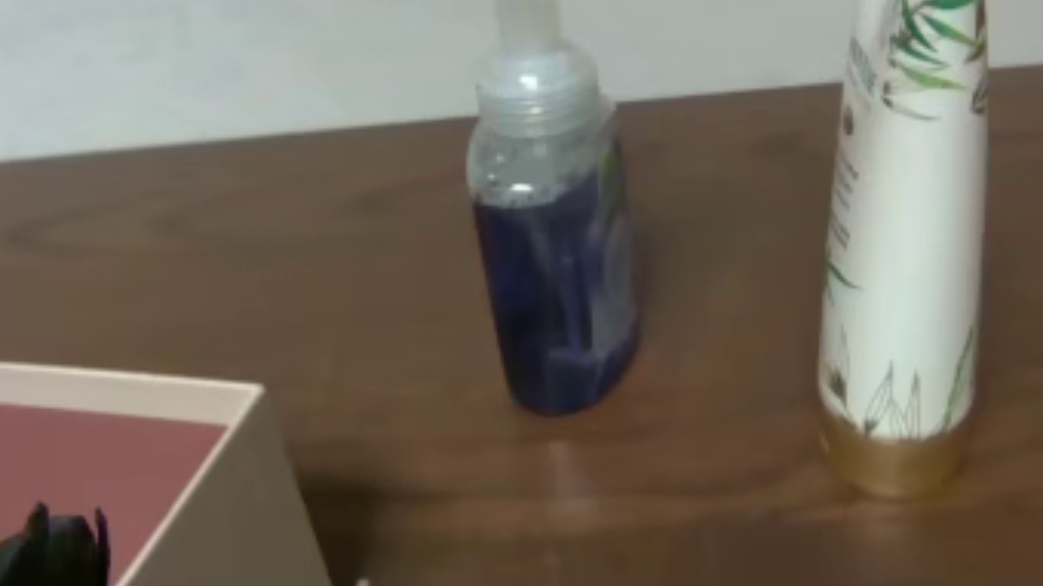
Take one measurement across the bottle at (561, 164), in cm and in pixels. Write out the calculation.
True size ≈ 5.3 cm
Edges: (471, 180), (619, 154)
Size in the image = √((619 − 471)² + (180 − 154)²) = 150 px
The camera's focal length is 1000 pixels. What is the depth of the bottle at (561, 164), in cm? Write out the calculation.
Depth = focal length × true size / size in the image = 1000 × 5.3 / 150 = 35.3 cm
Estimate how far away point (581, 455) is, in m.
0.352
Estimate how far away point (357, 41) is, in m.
0.576
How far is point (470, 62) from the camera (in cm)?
58.3
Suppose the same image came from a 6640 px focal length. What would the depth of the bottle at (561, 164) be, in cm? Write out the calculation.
Depth = focal length × true size / size in the image = 6640 × 5.3 / 150 = 234.6 cm
